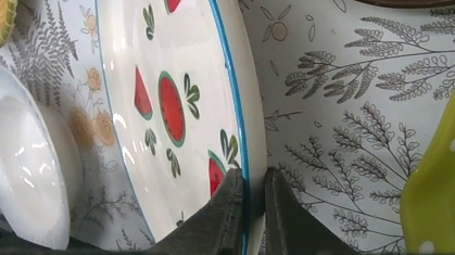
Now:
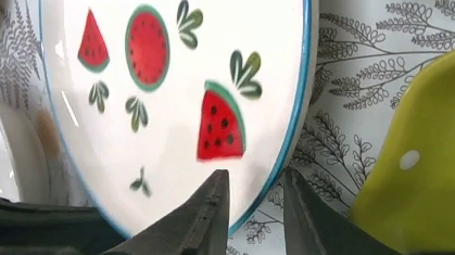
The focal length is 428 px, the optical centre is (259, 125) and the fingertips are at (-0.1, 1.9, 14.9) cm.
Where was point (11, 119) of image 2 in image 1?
[49, 118]
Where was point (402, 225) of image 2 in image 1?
[449, 195]
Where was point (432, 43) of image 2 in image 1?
out of view
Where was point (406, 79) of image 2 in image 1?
[448, 74]
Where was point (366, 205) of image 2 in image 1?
[420, 181]
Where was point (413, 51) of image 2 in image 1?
[454, 50]
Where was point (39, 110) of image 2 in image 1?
[72, 107]
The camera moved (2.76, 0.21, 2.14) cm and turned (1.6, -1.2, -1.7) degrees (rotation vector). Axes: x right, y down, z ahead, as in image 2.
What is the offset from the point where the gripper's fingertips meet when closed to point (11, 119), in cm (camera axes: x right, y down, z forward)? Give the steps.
Match in image 1: (49, 118)
Lens distortion: small
Corrected for the turn = (49, 118) rotated by (-1.6, 1.2, 1.7) degrees = (60, 124)
Shift in x = 60 - 11 = 49 px
Pixels from centre = 60 - 259 = -199 px
Depth = (focal length * move right - pixels from centre * move ahead) / shift = (428 * 2.76 - (-199) * 2.14) / 49 = (1181.28 - (-425.86)) / 49 = 1607.14 / 49 = 32.8 cm
Right of the camera ≈ -19.2 cm
Down from the camera ≈ -0.4 cm
Offset = (right, down, depth) - fingertips = (-19.2, -0.4, 32.8) - (-0.1, 1.9, 14.9) = (-19.1, -2.3, 17.9) cm
Would the fingertips close on that exact spot? no
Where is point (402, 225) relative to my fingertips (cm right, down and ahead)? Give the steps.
Match in image 1: (449, 195)
Lens distortion: small
Corrected for the turn = (449, 195) rotated by (-1.6, 1.2, 1.7) degrees = (458, 214)
Shift in x = 458 - 402 = 56 px
Pixels from centre = 458 - 259 = 199 px
Depth = (focal length * move right - pixels from centre * move ahead) / shift = (428 * 2.76 - 199 * 2.14) / 56 = (1181.28 - 425.86) / 56 = 755.42 / 56 = 13.5 cm
Right of the camera = (x - centre x) * depth / focal length = (402 - 259) * 13.5 / 428 = 4.5 cm
Down from the camera = (y - centre y) * depth / focal length = (225 - 125) * 13.5 / 428 = 3.2 cm
Offset = (right, down, depth) - fingertips = (4.5, 3.2, 13.5) - (-0.1, 1.9, 14.9) = (4.6, 1.3, -1.4) cm
Would the fingertips close on that exact spot? maybe
